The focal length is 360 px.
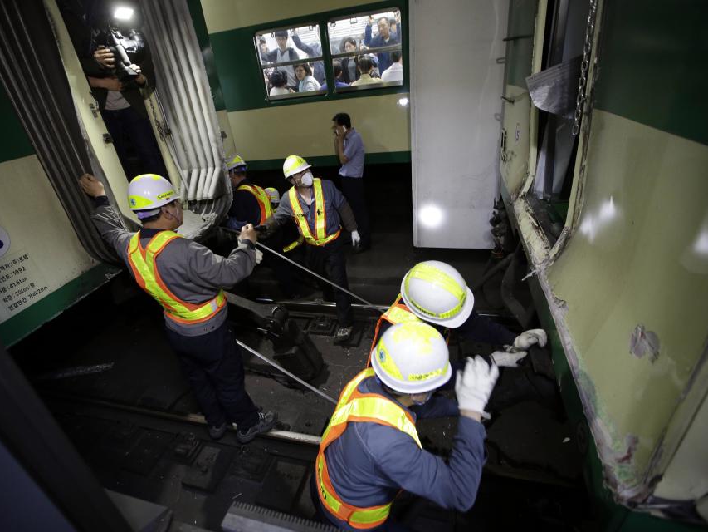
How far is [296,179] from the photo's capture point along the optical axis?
12.0 ft

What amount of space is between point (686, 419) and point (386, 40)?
17.9ft

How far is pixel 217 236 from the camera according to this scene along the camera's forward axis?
4.30 m

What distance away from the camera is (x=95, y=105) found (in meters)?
2.95

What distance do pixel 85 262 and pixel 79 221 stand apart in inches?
13.5

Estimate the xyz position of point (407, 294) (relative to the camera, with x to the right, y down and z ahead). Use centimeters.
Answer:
(34, 19, 231)

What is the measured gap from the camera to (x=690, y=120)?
1.03 meters

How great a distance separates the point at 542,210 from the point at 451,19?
252cm

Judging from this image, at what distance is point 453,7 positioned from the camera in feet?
12.6

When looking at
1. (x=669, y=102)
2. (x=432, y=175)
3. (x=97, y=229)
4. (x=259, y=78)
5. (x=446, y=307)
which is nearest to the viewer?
(x=669, y=102)

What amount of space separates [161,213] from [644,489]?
2714mm

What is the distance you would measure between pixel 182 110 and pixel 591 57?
3632 mm

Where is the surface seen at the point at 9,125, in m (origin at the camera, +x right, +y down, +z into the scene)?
(-2.40, -0.98, 2.40)

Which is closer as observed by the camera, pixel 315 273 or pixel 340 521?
pixel 340 521

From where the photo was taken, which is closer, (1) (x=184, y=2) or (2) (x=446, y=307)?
(2) (x=446, y=307)

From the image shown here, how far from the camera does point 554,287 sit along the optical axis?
200 cm

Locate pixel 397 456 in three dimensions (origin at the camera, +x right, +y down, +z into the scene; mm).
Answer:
(175, 783, 1466)

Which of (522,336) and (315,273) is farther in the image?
(315,273)

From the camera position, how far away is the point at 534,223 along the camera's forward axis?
260 centimetres

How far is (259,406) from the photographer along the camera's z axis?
10.8 ft

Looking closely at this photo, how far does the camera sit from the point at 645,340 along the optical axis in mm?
1222

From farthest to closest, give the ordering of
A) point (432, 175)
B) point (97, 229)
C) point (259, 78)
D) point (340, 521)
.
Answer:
point (259, 78) → point (432, 175) → point (97, 229) → point (340, 521)

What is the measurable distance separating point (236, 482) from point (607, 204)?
2974mm
